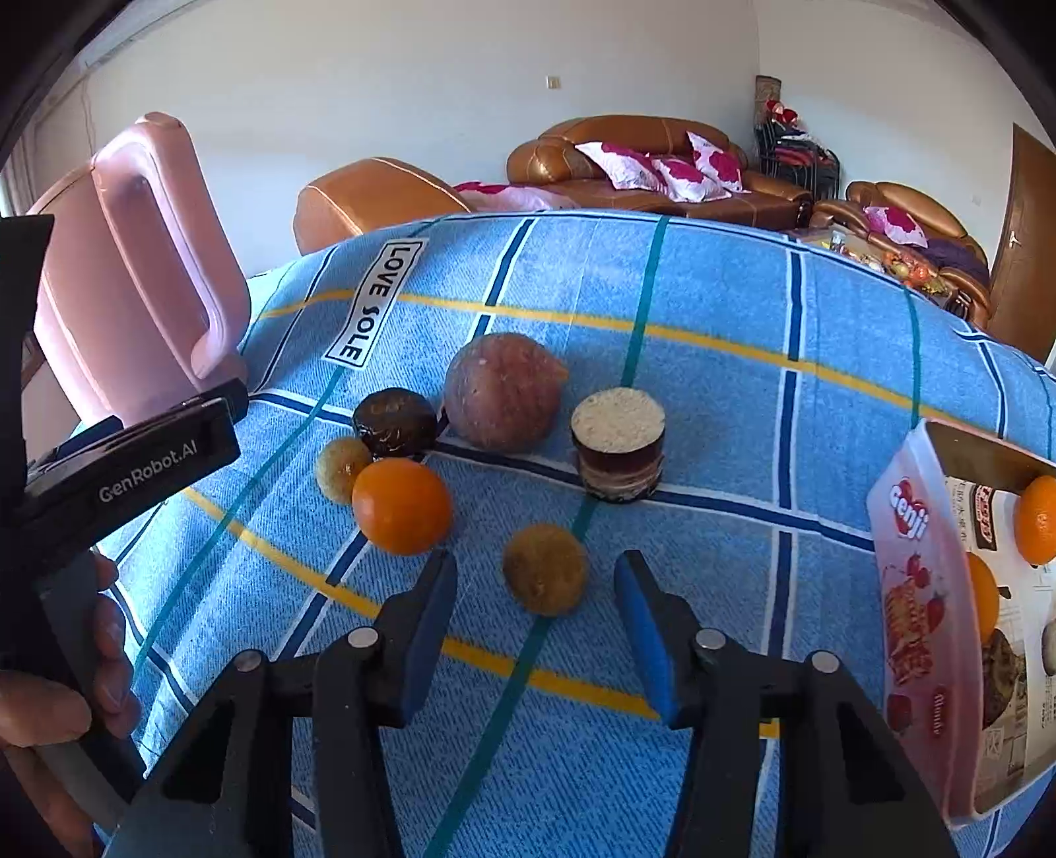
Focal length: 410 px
Treating the picture as a map oriented with south at the top, which is further south: the dark wrinkled fruit seen at <394, 421> or the small yellow-brown fruit seen at <544, 561>? the dark wrinkled fruit
Printing this photo line by line beginning at the top, would the small yellow-brown fruit seen at <544, 561> start printing earlier than the dark wrinkled fruit seen at <394, 421>? no
